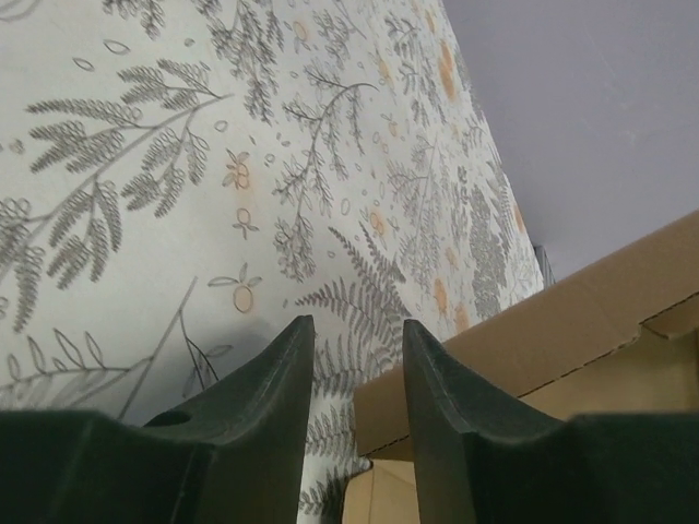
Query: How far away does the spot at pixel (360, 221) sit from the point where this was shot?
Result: about 22.6 centimeters
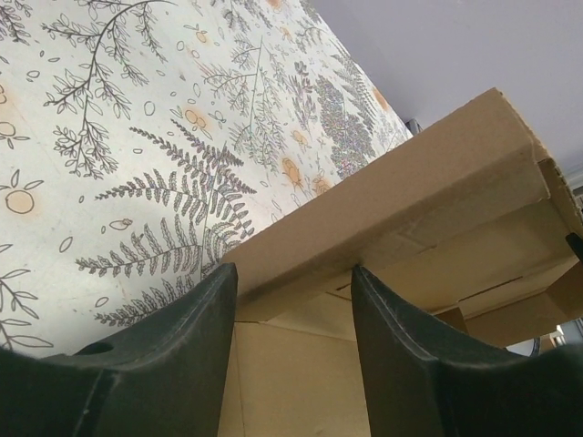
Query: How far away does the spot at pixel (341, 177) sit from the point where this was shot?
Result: about 33.8 centimeters
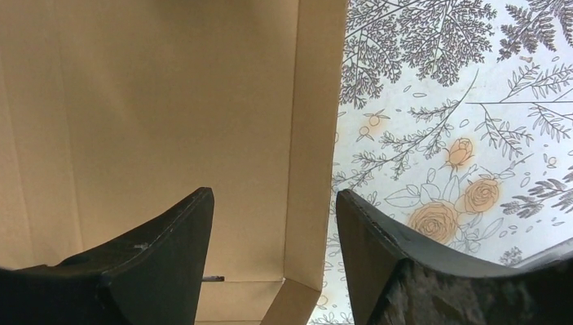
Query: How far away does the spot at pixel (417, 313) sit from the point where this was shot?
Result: about 6.7 centimeters
